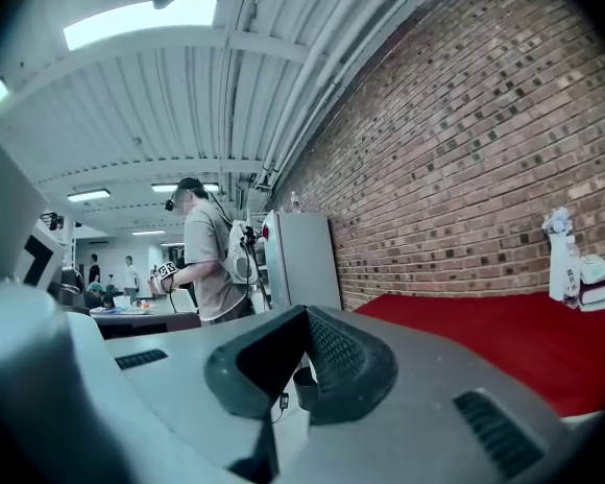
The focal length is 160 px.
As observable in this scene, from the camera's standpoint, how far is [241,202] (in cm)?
357.0

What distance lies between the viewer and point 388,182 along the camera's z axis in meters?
0.94

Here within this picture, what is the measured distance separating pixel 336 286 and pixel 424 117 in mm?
1462

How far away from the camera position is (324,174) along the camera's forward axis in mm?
1585

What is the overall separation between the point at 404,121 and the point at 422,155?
0.27 m

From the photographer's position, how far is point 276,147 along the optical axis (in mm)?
1784

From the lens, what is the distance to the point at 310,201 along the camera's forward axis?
193.6cm

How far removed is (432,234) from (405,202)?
25.1 centimetres

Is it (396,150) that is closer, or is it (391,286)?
(396,150)

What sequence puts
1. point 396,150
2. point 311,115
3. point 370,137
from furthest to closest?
point 311,115, point 370,137, point 396,150

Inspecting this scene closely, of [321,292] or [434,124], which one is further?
[321,292]

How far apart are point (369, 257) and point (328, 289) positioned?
1.636ft

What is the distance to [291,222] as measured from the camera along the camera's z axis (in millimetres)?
1365

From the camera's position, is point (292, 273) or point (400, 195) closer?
point (400, 195)

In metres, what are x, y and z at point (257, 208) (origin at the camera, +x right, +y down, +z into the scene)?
(-1.219, -0.904, 4.074)

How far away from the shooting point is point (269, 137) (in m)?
2.07

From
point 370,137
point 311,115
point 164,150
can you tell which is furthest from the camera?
point 164,150

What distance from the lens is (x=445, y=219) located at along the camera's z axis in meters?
0.65

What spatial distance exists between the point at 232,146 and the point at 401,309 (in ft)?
9.33

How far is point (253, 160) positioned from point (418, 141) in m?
2.59

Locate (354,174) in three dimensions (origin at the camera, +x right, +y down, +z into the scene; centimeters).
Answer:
(43.2, -55.7, 121.0)

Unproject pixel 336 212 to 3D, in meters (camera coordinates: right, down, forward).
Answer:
(0.329, -0.286, 1.487)

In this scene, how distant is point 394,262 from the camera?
96.8 centimetres
